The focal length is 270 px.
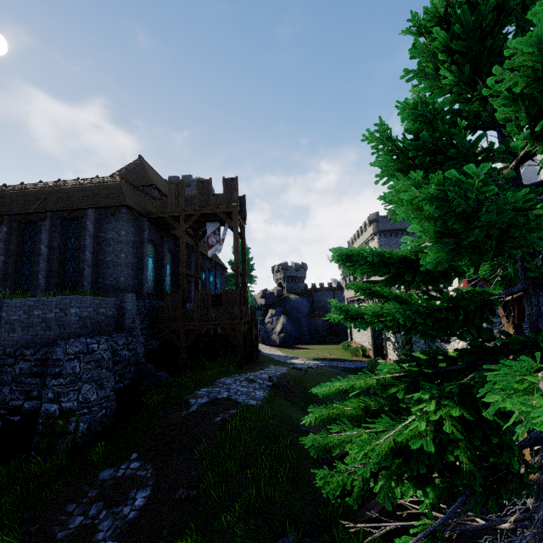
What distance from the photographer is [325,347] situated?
46.7 metres

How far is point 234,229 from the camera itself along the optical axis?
18.9m

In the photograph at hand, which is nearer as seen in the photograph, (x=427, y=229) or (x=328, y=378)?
(x=427, y=229)

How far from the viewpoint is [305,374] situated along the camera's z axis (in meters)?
21.0

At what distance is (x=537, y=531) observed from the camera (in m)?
2.96

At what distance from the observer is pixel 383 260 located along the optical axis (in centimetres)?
336

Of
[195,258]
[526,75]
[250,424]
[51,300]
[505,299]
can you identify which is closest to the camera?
[526,75]

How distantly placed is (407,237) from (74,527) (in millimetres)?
10749

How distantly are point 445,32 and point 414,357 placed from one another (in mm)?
3970

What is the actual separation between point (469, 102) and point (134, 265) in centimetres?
1921

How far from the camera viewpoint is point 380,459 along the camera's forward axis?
89.6 inches

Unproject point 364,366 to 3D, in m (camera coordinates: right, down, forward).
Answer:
(10.69, 10.89, 31.25)

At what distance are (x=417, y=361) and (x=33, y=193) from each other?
2527 cm

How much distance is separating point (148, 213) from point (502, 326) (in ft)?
76.8

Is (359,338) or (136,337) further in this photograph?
(359,338)

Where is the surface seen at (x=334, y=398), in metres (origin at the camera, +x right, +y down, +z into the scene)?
(4.13, 8.28, 17.72)

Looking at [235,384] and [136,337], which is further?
[136,337]

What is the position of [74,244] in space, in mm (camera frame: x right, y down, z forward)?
(-12840, -1740, 17672)

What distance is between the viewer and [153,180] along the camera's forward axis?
92.9 ft

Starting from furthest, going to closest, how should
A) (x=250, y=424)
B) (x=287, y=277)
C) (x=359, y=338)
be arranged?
(x=287, y=277), (x=359, y=338), (x=250, y=424)

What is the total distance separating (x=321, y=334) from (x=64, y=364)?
4935cm

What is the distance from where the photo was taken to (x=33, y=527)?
7305mm

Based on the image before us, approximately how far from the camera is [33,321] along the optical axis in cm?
1217
